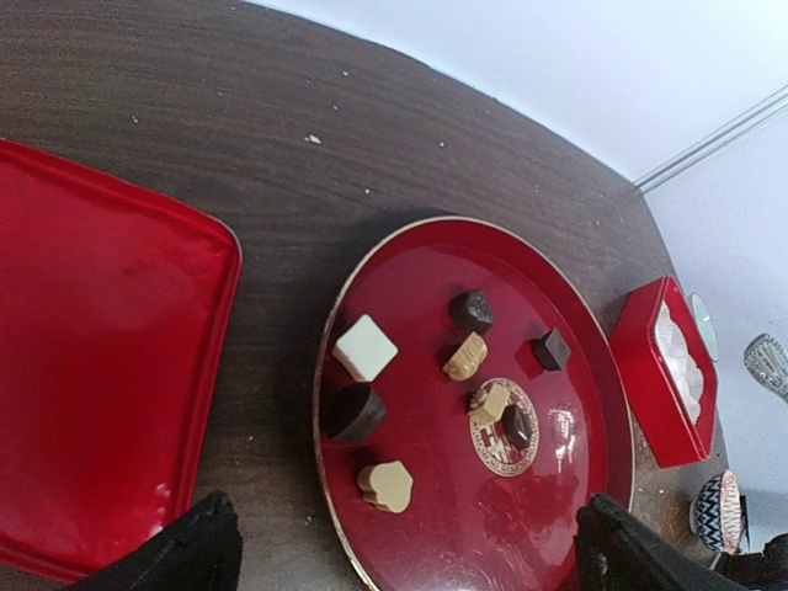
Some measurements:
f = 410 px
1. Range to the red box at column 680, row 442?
37 cm
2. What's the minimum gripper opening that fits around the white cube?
3 cm
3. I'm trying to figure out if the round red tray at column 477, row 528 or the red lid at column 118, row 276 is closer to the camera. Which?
the red lid
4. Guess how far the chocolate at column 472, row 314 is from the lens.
27 cm
